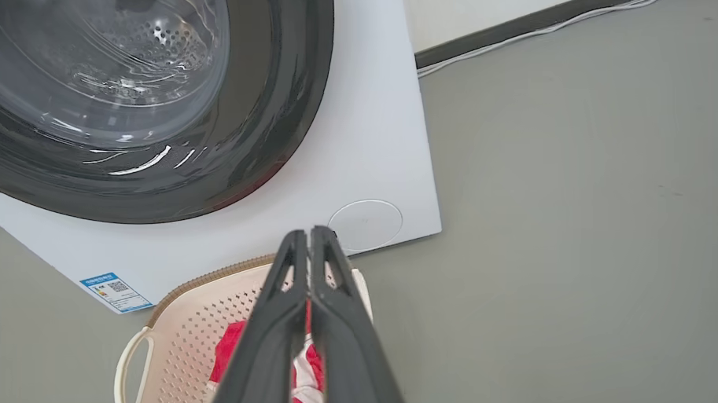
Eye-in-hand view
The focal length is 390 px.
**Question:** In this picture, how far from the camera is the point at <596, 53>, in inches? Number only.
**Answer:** 32

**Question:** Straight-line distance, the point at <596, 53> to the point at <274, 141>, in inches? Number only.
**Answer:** 29

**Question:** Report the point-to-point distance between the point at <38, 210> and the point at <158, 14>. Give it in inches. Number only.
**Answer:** 13

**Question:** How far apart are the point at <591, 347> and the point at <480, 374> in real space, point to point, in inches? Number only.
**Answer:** 5

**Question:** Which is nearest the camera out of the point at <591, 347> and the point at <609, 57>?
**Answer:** point at <591, 347>

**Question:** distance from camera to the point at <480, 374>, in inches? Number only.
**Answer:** 19

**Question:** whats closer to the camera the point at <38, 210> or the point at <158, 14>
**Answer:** point at <158, 14>

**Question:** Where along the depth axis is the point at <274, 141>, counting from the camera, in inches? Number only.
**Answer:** 16

